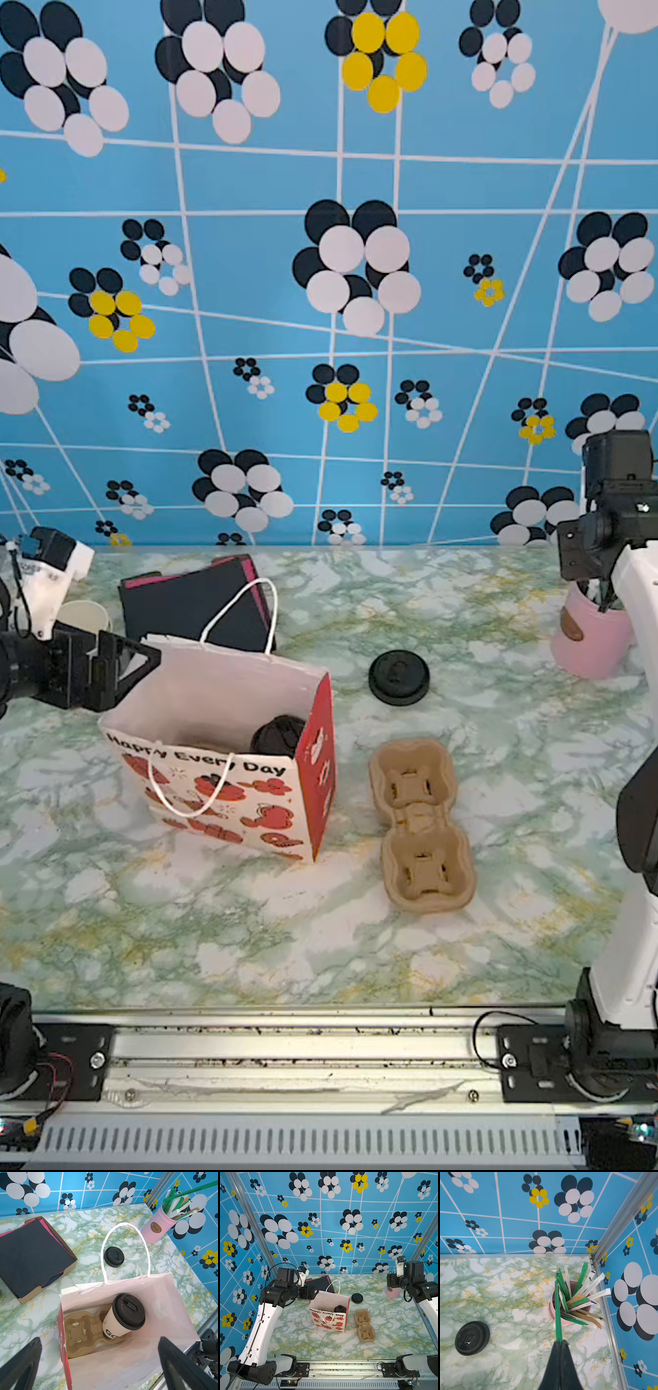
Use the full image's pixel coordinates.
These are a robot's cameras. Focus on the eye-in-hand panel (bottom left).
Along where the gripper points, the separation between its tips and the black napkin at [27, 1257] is 297 mm.
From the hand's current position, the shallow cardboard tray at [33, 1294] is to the left.
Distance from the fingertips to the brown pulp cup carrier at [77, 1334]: 263 mm.
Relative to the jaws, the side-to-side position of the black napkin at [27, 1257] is 218 mm left.
